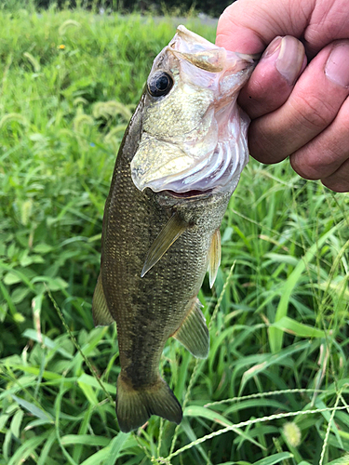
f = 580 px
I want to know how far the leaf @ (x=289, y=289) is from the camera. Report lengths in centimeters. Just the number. 52.2
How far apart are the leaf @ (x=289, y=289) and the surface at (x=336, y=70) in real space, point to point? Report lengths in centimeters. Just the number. 22.0
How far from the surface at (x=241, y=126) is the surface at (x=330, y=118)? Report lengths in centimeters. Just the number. 5.9
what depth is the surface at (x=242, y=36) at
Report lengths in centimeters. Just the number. 38.2
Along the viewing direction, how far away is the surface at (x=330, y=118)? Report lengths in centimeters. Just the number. 38.6
